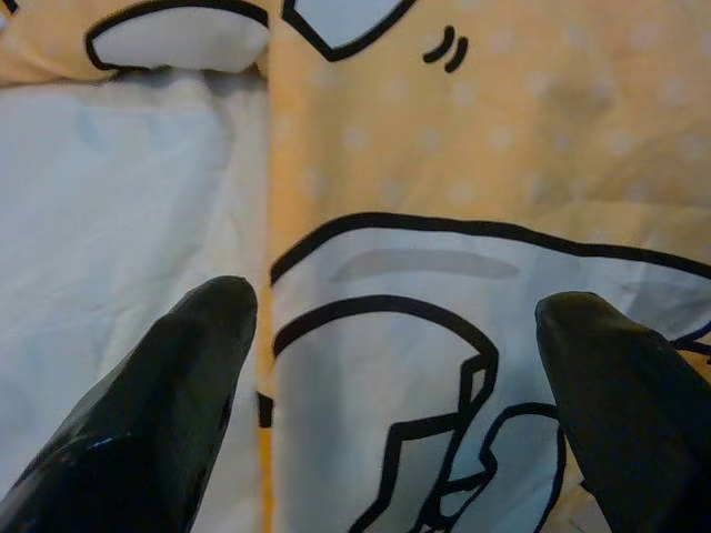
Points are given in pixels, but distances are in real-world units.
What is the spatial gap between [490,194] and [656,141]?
7.6cm

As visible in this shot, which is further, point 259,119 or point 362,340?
point 259,119

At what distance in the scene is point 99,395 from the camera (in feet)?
0.208

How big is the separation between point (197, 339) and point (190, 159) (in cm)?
14.3

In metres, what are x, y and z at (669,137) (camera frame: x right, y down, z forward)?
(0.124, -0.052, 0.180)

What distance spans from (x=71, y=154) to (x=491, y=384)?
0.204 m

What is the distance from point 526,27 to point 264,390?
0.538 ft

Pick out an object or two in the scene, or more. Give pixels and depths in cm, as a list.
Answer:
- blanket [467, 168]: 16.5 cm

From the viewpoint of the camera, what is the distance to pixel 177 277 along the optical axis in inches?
6.50

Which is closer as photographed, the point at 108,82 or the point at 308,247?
the point at 308,247

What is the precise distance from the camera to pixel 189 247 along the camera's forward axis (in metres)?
0.171

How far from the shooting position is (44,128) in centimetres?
21.6

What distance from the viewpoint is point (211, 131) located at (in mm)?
205

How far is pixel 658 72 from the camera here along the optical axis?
0.581 feet

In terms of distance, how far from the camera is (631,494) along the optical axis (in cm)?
6.7

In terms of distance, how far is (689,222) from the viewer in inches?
7.39

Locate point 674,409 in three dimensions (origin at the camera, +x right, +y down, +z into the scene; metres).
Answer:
(0.043, 0.020, 0.062)

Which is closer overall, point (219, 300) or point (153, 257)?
point (219, 300)
